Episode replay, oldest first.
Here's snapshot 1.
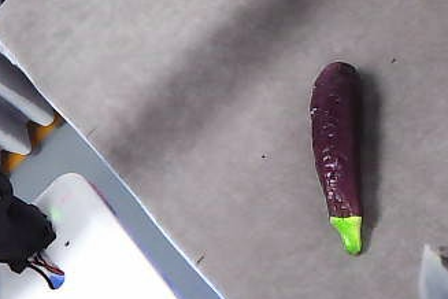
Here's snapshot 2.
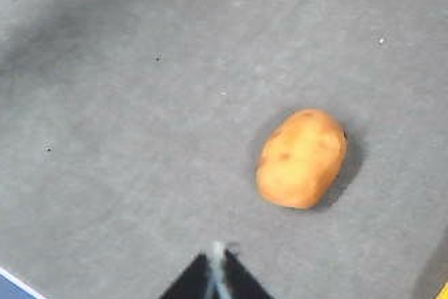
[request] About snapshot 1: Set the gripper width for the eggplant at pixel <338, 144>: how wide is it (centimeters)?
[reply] 3.7 centimeters
